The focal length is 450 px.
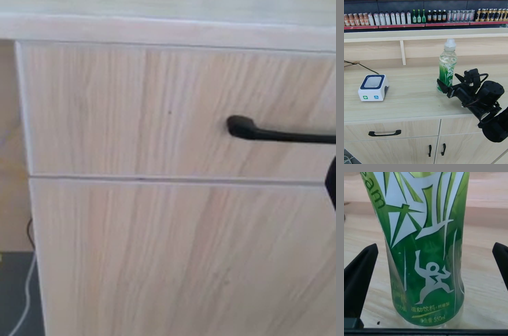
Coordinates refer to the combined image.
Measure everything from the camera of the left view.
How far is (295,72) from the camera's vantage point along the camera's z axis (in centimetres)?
34.0

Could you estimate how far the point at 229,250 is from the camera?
51.2 cm

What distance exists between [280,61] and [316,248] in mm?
279

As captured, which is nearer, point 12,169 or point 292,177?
point 292,177

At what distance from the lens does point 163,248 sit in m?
0.495

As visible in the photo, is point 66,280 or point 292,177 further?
point 66,280

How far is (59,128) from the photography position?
0.345 meters

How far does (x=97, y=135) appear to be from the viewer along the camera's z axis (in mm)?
356

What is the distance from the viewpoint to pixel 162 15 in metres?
0.299

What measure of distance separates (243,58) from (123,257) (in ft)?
0.876

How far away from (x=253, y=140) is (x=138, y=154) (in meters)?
0.097

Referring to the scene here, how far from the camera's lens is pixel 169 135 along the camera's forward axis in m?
0.367

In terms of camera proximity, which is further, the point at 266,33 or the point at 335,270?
the point at 335,270

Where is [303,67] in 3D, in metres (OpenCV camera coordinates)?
(0.097, -0.072, 0.339)

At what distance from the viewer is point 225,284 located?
56.3 cm

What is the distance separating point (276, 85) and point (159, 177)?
12.7cm

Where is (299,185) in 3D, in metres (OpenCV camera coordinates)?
(0.125, 0.018, 0.443)

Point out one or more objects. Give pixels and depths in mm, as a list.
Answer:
- drawer (138,111): 345 mm
